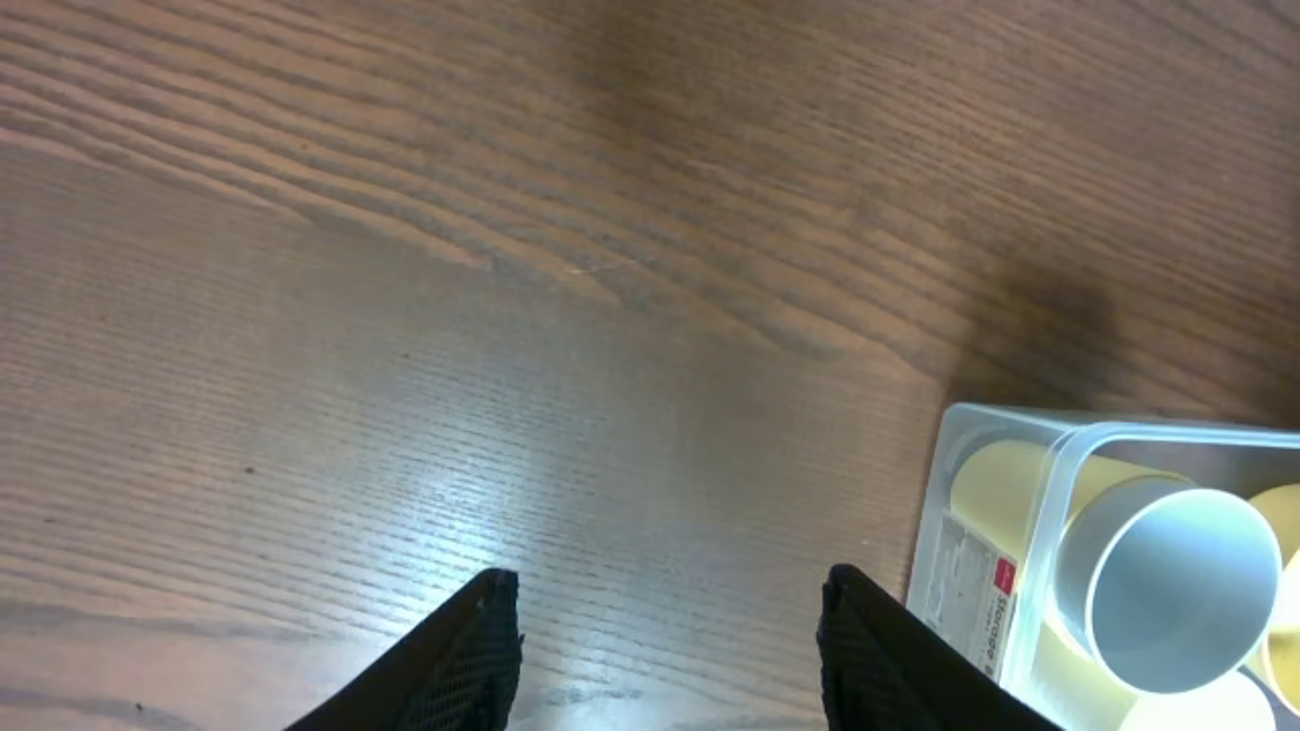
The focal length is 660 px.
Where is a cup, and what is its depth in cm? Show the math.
Location: (1166, 579)
Opposite edges: (1143, 691), (1186, 484)
Size in pixels = sqrt((1186 - 1143)^2 + (691 - 484)^2) = 211 px
Real size: about 7.4 cm
Distance from the camera = focal length * real size / size in pixels = 660 * 7.4 / 211 = 23.1 cm
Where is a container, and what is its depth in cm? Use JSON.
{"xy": [1067, 453], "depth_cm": 22.6}
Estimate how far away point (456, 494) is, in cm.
29.9
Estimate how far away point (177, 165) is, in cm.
26.5
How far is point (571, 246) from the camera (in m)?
0.290
